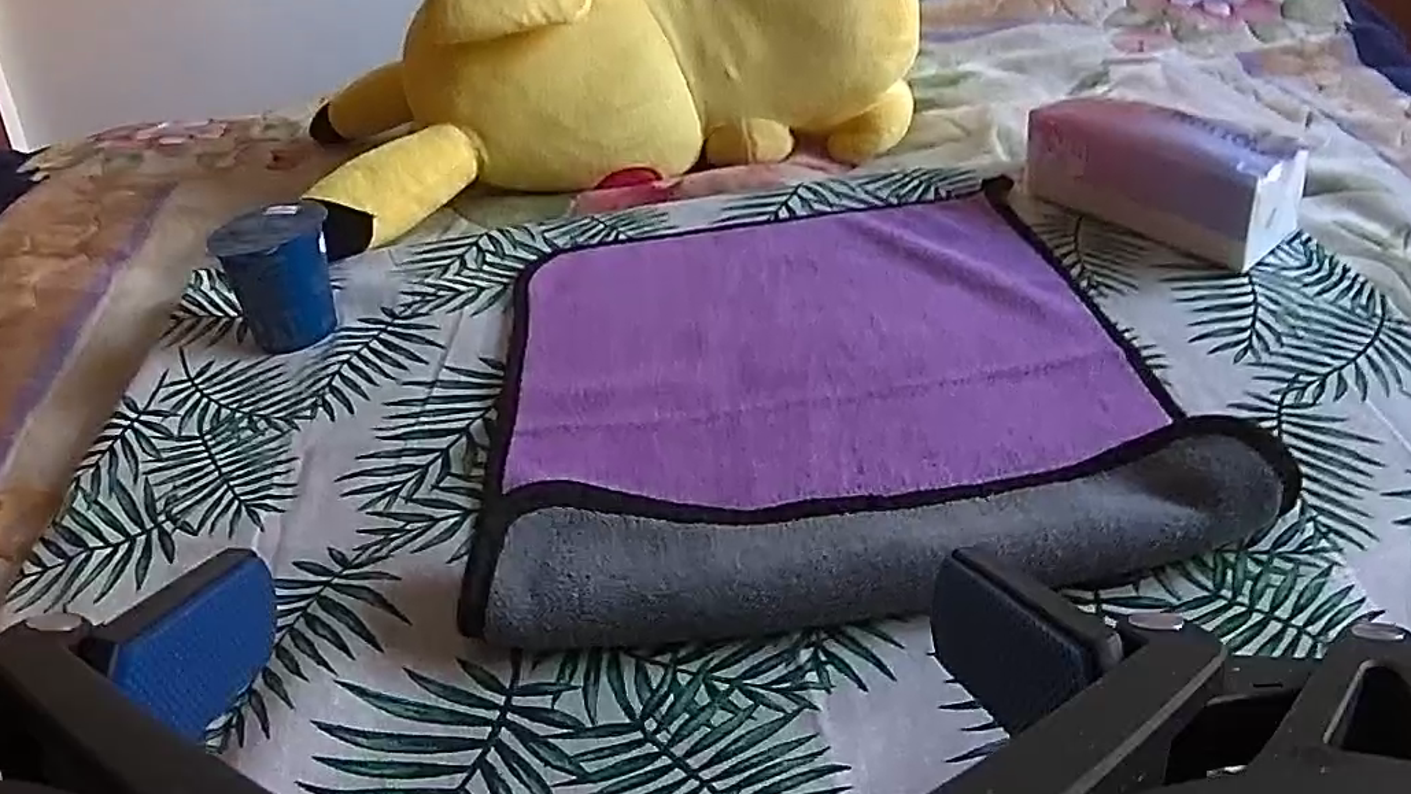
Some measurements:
Of the blue cup or the yellow plush toy, which would a left-moving sweep hit last?
Answer: the blue cup
If a scanner swept across the photo starting from its left edge, which would it reach first, the yellow plush toy or the tissue pack?
Answer: the yellow plush toy
Which of the yellow plush toy or the blue cup survives longer if the picture is cropped downward from its top?
Answer: the blue cup
Seen from the camera, which direction should I sweep my arm to get from the blue cup over to the tissue pack: right or left?
Answer: right
